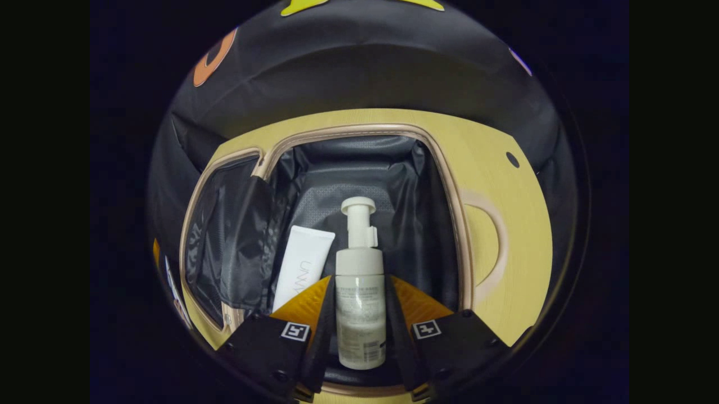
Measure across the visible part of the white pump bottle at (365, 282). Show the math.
True size ≈ 3.6 cm
Edge pixels: (335, 284), (385, 282)
Size in pixels = √((385 − 335)² + (284 − 282)²) = 50 px
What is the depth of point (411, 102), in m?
0.40
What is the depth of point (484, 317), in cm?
18.0
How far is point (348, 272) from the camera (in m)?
0.12
